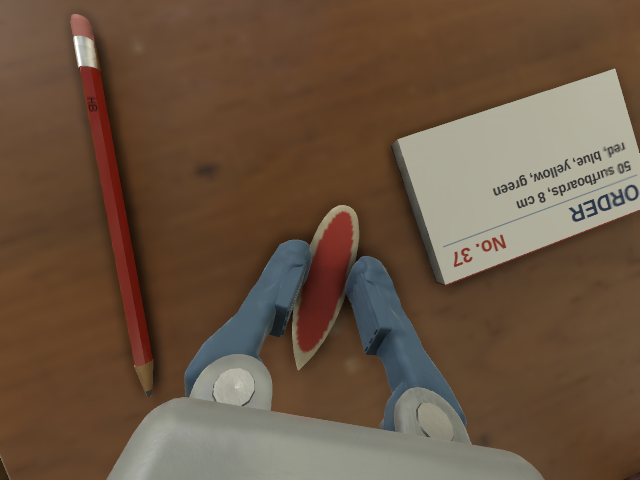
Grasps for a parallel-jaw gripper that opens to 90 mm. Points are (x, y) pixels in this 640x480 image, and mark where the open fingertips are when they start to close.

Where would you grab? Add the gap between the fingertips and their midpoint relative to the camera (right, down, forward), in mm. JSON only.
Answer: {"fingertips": [[85, 216], [153, 206]], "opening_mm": 30, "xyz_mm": [-94, -13, 117]}

